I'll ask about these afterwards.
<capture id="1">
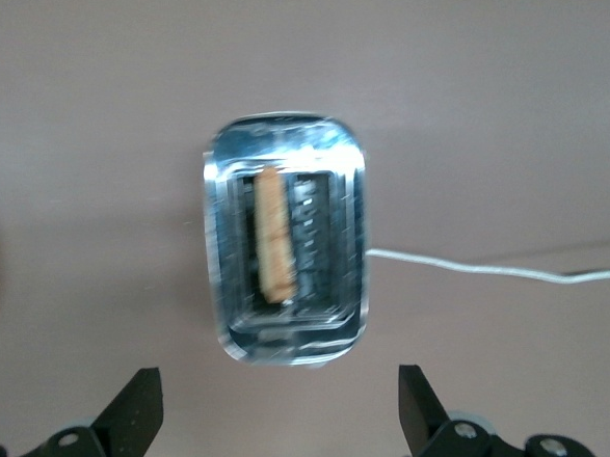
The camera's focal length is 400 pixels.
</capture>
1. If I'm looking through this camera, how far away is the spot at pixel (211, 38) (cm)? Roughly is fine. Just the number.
53
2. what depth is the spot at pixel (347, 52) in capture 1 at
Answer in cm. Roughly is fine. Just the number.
54
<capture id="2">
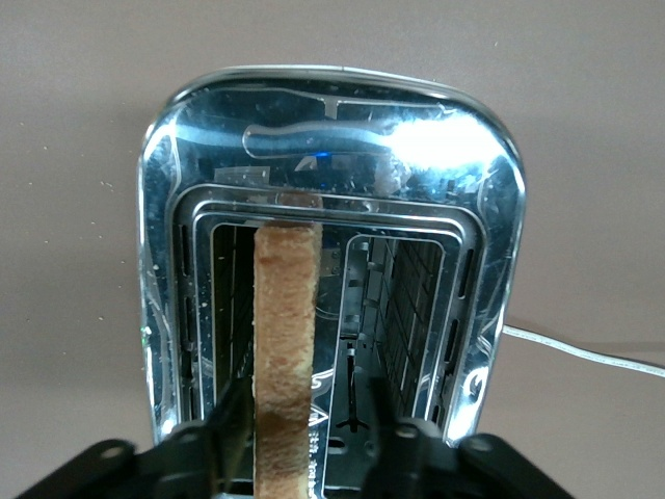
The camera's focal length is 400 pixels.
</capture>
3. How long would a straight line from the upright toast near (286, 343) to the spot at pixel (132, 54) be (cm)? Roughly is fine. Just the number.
28
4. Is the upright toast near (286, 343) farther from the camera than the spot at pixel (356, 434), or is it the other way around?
spot at pixel (356, 434)
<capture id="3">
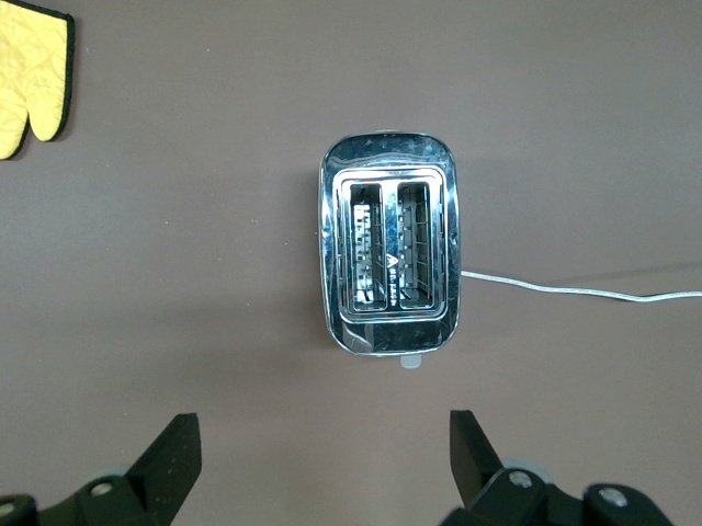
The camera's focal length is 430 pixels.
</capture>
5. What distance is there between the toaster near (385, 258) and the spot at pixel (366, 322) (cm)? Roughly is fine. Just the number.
8
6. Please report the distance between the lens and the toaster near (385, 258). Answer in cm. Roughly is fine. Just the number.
48
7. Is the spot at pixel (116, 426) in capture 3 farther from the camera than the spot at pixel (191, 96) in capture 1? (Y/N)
Y
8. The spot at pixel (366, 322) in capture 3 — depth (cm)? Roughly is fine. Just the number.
47
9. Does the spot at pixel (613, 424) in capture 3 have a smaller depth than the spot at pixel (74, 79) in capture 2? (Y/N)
N
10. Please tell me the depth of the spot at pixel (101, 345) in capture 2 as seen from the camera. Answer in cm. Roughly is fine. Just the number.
38
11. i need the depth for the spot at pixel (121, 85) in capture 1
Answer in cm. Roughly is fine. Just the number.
53
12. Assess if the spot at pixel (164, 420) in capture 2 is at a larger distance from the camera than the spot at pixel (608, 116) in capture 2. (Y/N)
N
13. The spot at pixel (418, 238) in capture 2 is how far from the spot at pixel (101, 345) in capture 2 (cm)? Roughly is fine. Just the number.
35
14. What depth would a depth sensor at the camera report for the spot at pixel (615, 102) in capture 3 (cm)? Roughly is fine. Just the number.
64
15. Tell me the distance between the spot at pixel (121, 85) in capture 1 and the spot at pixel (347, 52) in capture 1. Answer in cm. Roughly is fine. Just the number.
31
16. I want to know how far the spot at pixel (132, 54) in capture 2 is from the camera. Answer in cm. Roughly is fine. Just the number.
30
